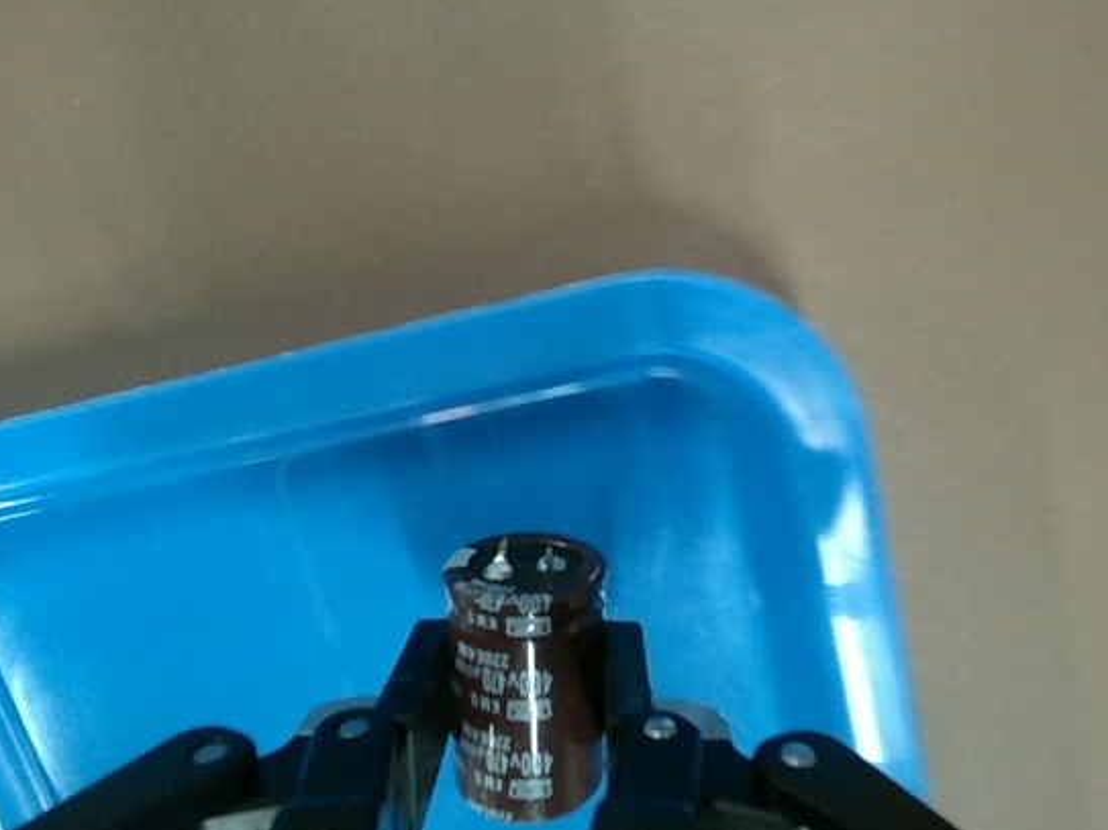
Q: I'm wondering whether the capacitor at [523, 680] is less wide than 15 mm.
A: No.
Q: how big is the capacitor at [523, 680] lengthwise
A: 50 mm.
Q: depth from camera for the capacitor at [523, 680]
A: 133 mm.
